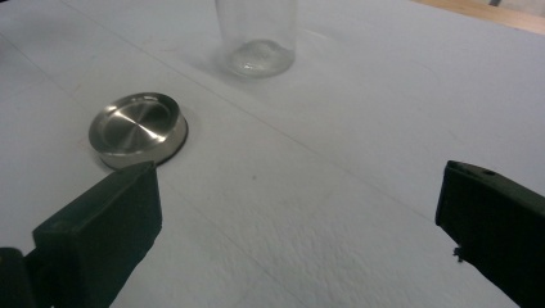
At which pixel can you see the jar, and how far away, in inches? -> [257, 39], 10 inches
Let me know the depth of the lid. Answer in a sentence. -> The lid sits about 9 inches away.
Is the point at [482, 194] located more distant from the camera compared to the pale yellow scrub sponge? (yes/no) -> I can't tell, because I don't see any pale yellow scrub sponge.
The point at [124, 114] further away than the point at [238, 66]? (yes/no) -> no
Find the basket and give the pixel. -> I don't see the basket anywhere in the frame.
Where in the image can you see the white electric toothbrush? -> I don't see the white electric toothbrush anywhere in the frame.
